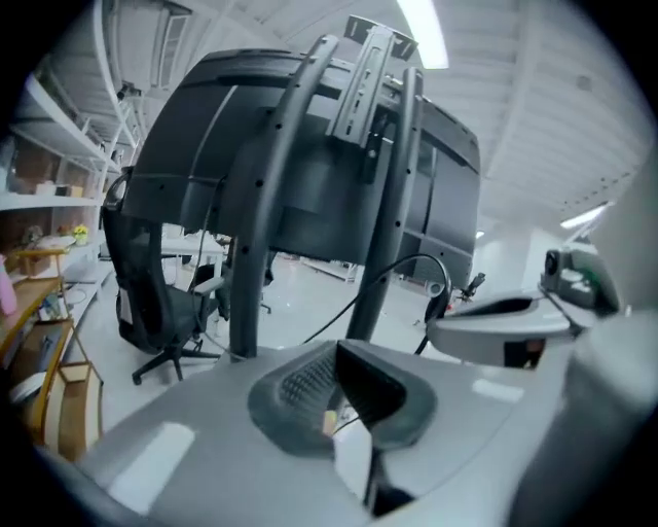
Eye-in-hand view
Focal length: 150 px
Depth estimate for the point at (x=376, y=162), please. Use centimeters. Around 29.4cm.
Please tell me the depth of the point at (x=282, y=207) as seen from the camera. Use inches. The depth is 11.1in.
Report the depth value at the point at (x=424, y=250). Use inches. Depth: 13.9in.
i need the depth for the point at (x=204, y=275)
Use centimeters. Its depth is about 118.0cm.
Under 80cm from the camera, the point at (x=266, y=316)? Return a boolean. False
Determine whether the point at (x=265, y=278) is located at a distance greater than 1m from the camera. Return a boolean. True
